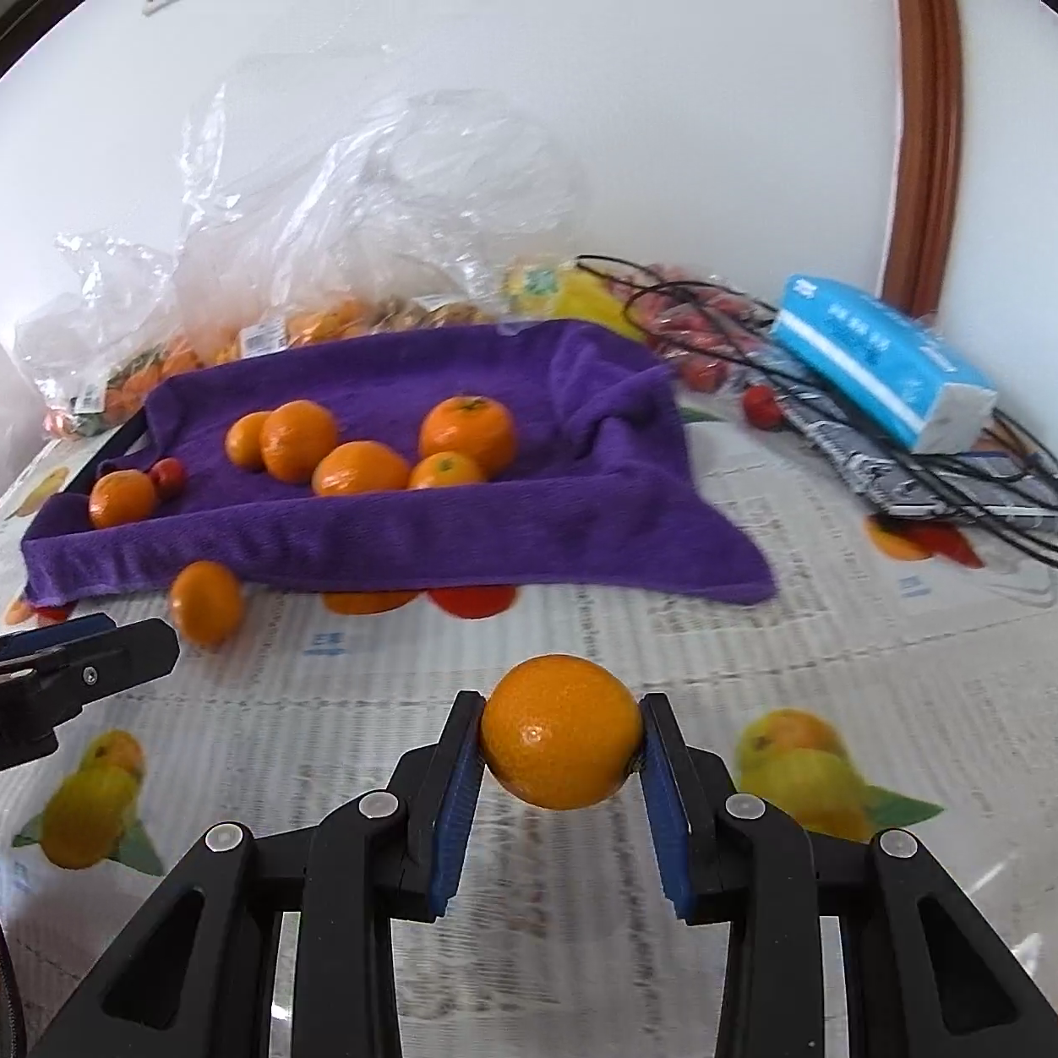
With depth measured from the camera, does `depth(the blue tissue pack) > depth(the orange seen at (558,722))` hold?
[A] no
[B] yes
=> [B] yes
If the blue tissue pack and the orange seen at (558,722) exchange spots in this image, where does the blue tissue pack sit relative to the orange seen at (558,722), left or right?
[A] right
[B] left
=> [B] left
Using top-left origin pixel coordinates, which of the blue tissue pack or the orange seen at (558,722) has the minimum vertical coordinate?
[A] the orange
[B] the blue tissue pack
=> [B] the blue tissue pack
To tow the red fruit seen at (760,406) over to the orange seen at (558,722), which way should the robot drag it, right or left?
[A] left
[B] right
=> [A] left
If the blue tissue pack gets picked up only if it is not farther from the camera than the orange seen at (558,722), does the blue tissue pack get picked up?
[A] no
[B] yes
=> [A] no
Suppose the blue tissue pack gets nudged to the left in the picture; would it end up more centred?
[A] yes
[B] no
=> [A] yes
